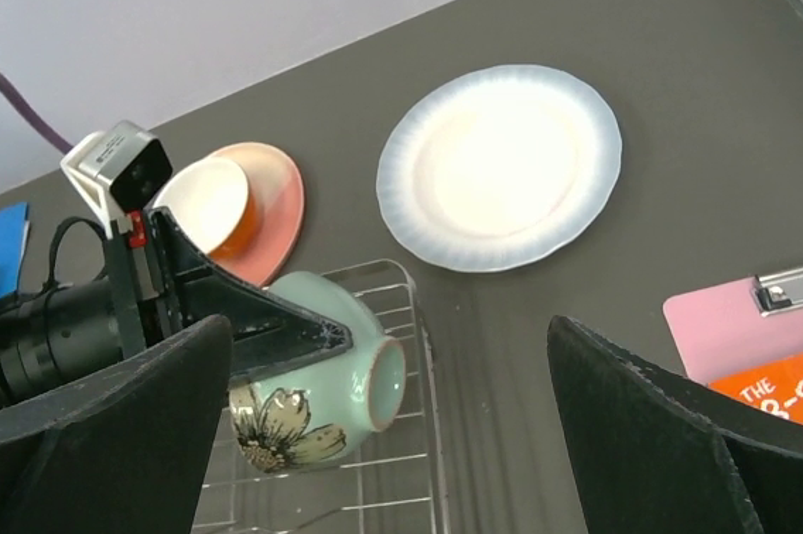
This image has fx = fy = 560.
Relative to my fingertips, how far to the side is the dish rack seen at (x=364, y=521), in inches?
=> 1.0 to the left
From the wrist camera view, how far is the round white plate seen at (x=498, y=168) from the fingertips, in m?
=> 0.364
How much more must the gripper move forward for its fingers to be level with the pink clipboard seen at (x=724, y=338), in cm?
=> 11.8
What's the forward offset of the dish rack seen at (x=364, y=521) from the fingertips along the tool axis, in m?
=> 0.030
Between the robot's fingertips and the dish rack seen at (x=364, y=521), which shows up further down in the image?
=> the dish rack seen at (x=364, y=521)
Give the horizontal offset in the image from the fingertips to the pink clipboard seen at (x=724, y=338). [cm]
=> 22.7 to the right
